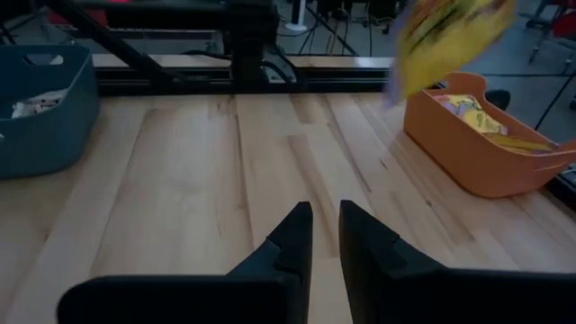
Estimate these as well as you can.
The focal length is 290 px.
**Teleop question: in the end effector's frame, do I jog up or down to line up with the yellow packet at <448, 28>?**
Up

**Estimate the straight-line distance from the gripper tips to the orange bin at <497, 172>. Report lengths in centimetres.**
30.4 cm

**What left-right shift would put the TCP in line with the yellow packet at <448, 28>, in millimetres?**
Right: 68 mm

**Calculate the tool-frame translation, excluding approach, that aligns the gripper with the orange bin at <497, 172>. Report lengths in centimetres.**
Right: 21.8 cm and down: 6.6 cm

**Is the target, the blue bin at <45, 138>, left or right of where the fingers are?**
Left

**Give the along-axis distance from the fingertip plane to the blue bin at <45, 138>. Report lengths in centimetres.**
19.0 cm

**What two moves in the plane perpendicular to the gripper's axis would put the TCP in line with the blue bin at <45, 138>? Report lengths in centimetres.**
Left: 26.2 cm and down: 2.4 cm

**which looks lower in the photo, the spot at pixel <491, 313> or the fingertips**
The spot at pixel <491, 313>

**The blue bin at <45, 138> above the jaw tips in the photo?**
Yes

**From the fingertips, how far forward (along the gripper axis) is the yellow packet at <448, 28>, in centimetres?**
6.2 cm

